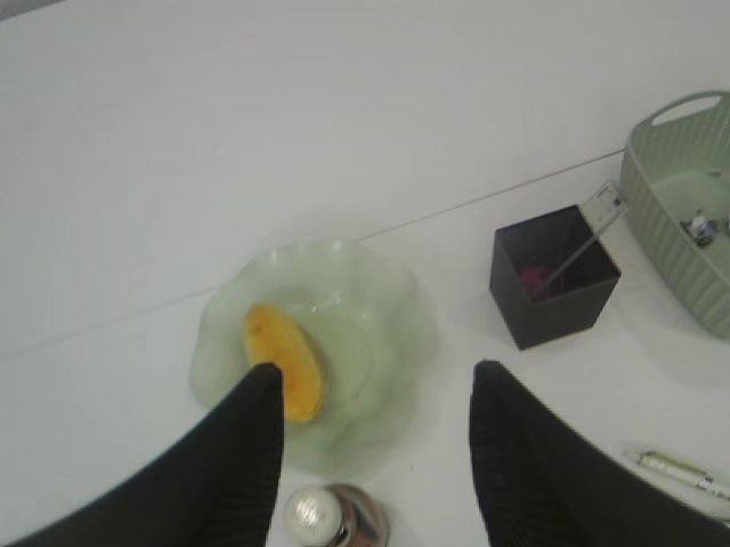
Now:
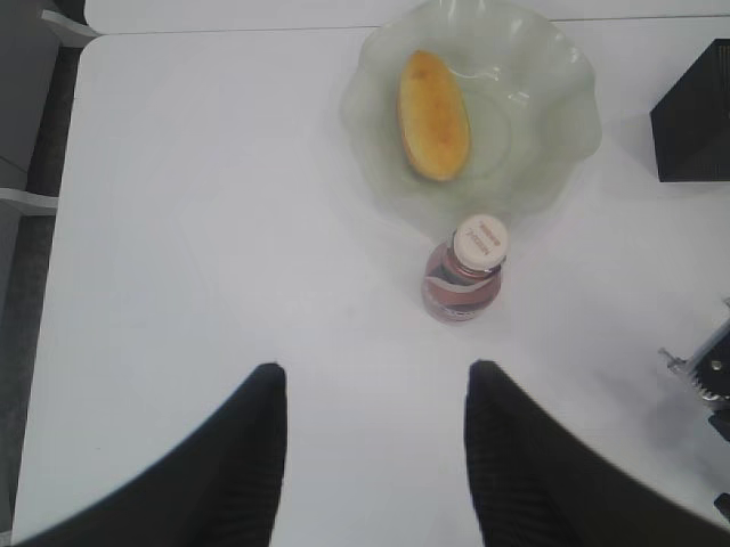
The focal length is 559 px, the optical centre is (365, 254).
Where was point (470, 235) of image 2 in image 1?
[293, 521]
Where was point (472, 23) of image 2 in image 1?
[301, 262]
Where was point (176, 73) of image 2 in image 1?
[40, 388]
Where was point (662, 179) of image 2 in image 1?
[520, 348]
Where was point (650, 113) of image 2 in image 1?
[489, 288]
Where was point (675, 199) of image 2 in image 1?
[539, 365]
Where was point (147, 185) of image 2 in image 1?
[22, 517]
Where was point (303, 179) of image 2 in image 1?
hidden
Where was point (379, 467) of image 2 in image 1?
out of view
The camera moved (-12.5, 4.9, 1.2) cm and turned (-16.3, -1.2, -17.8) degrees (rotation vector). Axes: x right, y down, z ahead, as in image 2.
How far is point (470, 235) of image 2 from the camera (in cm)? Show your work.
Match in image 1: (293, 521)
Lens distortion: small
With the camera's turn undone = (293, 521) rotated by (16.3, 1.2, 17.8) degrees = (262, 317)
Disparity in x = 262 - 470 = -208 px
Pixels from centre = 262 - 365 = -103 px
Depth = (focal length * move right - pixels from centre * move ahead) / disparity = (559 * (-12.5) - (-103) * 1.2) / (-208) = (-6987.5 - (-123.6)) / (-208) = -6863.9 / (-208) = 33.0 cm
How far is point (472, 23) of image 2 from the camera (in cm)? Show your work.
Match in image 1: (301, 262)
Lens distortion: small
With the camera's turn undone = (301, 262) rotated by (16.3, 1.2, 17.8) degrees = (336, 83)
Disparity in x = 336 - 472 = -136 px
Pixels from centre = 336 - 365 = -29 px
Depth = (focal length * move right - pixels from centre * move ahead) / disparity = (559 * (-12.5) - (-29) * 1.2) / (-136) = (-6987.5 - (-34.8)) / (-136) = -6952.7 / (-136) = 51.1 cm
